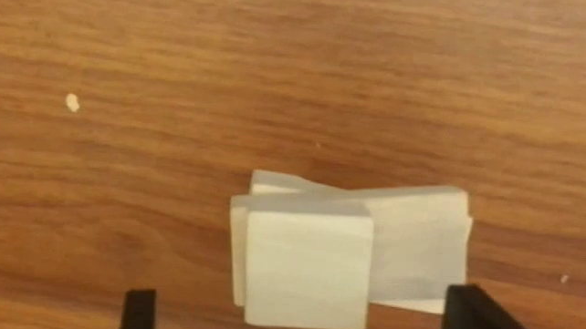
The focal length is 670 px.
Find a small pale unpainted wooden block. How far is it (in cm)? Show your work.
Pixel: (309, 234)
Endpoints: (304, 327), (312, 199)
Size in pixels = sqrt((312 - 304)^2 + (327 - 199)^2) = 128 px
Actual size: about 3.6 cm
Depth = focal length * actual size / size in pixels = 670 * 3.6 / 128 = 18.8 cm
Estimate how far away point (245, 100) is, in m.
0.214
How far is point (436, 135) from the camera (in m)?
0.211
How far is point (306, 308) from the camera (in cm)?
18.7
